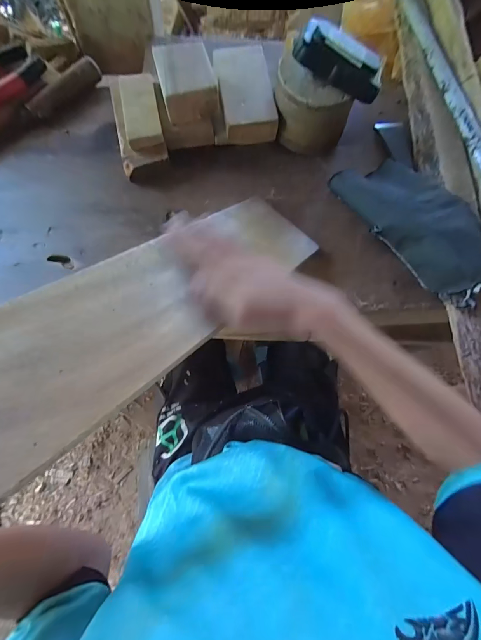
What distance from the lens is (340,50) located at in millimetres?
334

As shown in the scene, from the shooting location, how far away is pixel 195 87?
1.151 feet

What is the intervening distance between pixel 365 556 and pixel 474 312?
0.966ft

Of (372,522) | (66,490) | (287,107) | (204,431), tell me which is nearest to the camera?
(372,522)

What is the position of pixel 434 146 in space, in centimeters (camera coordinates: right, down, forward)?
(25.9, -23.3, 40.8)

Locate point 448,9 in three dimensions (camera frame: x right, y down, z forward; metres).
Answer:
(0.301, -0.451, 0.443)

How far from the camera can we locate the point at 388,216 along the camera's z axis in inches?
13.95

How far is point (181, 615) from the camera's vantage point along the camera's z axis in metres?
0.181

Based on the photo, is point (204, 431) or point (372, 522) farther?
point (204, 431)

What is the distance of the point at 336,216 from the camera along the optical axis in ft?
1.322

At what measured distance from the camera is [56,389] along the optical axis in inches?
7.15

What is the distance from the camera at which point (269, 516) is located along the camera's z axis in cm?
24.7

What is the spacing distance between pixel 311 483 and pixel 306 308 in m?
0.151

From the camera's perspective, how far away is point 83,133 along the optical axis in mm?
417

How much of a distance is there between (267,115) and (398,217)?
204mm

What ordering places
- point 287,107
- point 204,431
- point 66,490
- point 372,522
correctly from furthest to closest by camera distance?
point 66,490
point 204,431
point 287,107
point 372,522

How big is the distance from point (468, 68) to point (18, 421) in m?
0.640

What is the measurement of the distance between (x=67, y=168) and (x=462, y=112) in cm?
52.2

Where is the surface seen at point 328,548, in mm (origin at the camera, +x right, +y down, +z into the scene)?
(58, 151, 202)

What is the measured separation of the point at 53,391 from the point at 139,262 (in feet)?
0.402

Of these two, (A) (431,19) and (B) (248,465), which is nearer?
(B) (248,465)

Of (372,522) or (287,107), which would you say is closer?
(372,522)

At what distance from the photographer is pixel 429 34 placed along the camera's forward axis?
44.5cm
